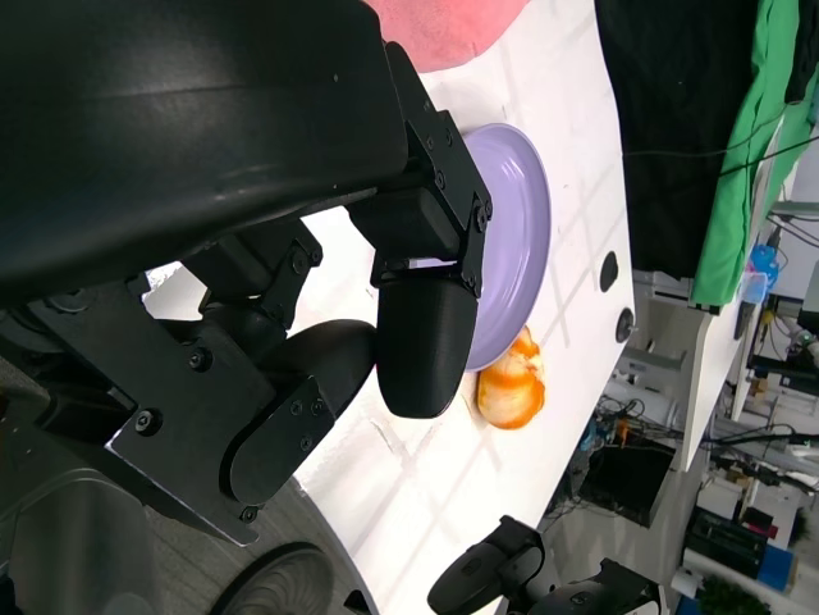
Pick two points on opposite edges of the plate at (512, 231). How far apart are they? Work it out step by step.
Actual size ≈ 19.8 cm
Opposite edges: (506, 124), (509, 346)
Size in pixels = √((509 - 506)² + (346 - 124)²) = 222 px
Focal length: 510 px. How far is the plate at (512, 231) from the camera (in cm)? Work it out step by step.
Depth = focal length × actual size / size in pixels = 510 × 19.8 / 222 = 45.5 cm
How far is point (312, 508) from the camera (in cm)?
35.4
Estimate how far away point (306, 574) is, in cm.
147.4
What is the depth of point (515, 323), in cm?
48.5
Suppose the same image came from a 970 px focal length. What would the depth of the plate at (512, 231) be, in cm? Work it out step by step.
Depth = focal length × actual size / size in pixels = 970 × 19.8 / 222 = 86.5 cm
